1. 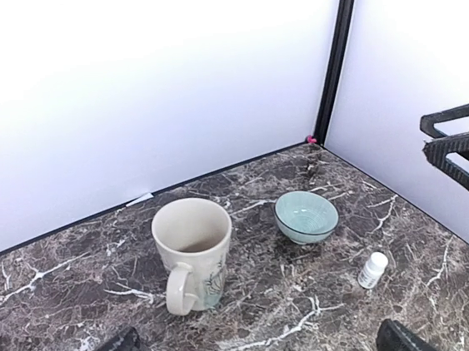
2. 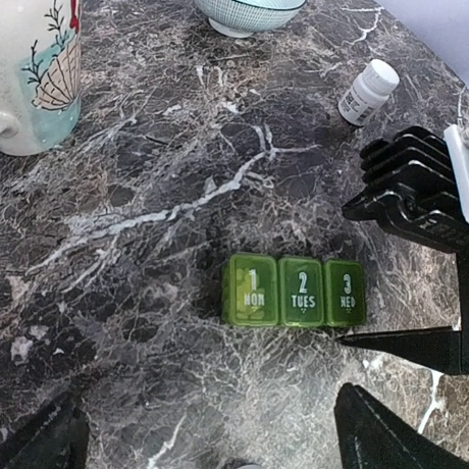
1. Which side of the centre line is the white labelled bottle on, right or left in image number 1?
Right
